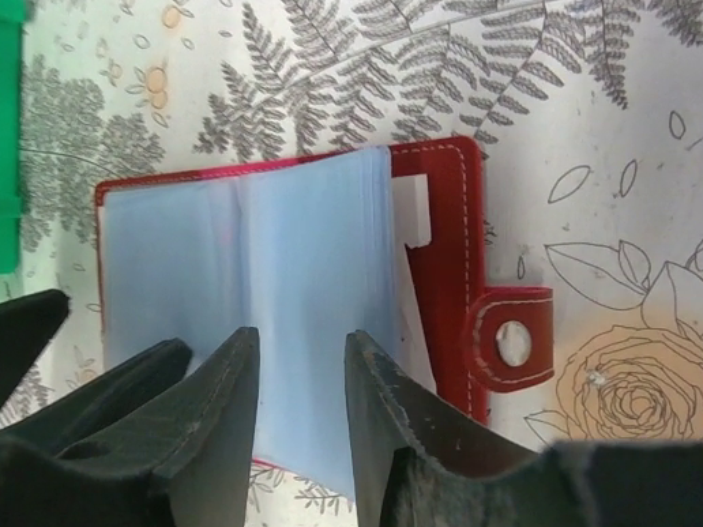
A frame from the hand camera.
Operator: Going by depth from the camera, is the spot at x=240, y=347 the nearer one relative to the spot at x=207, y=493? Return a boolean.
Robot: false
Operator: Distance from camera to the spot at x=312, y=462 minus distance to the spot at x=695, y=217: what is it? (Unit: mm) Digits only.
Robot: 35
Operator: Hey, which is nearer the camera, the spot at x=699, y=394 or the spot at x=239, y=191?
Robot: spot at x=699, y=394
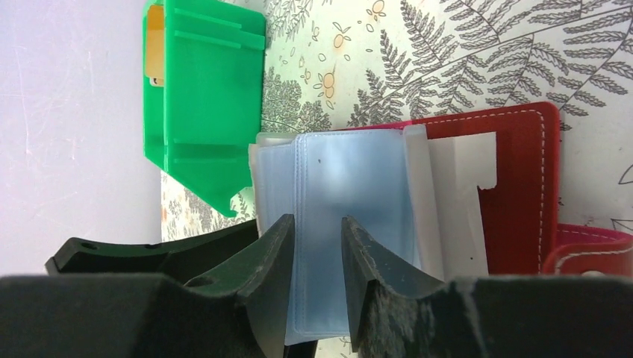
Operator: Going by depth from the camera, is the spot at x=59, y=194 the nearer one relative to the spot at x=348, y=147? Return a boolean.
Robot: false
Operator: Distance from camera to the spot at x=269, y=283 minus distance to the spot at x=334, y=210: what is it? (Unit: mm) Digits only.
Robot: -74
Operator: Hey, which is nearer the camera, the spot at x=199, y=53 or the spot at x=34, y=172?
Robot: spot at x=199, y=53
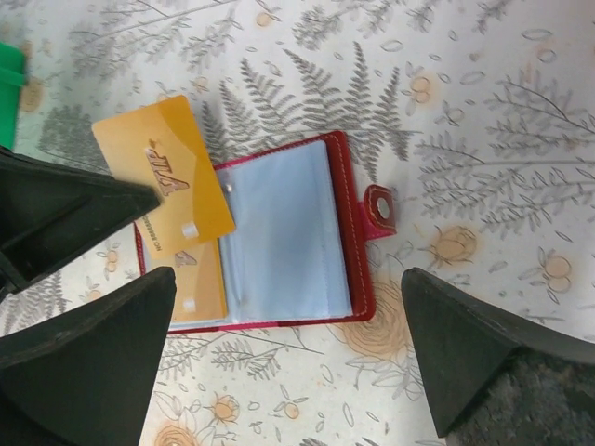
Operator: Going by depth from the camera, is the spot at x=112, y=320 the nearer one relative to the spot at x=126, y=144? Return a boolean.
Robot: true
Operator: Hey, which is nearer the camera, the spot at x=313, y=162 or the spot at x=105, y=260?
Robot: spot at x=313, y=162
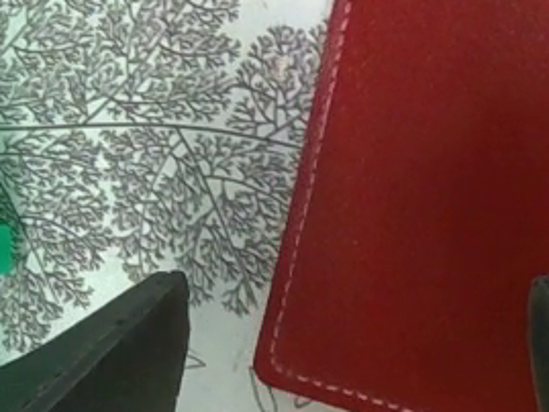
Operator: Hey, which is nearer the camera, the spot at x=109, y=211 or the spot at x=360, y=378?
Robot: spot at x=360, y=378
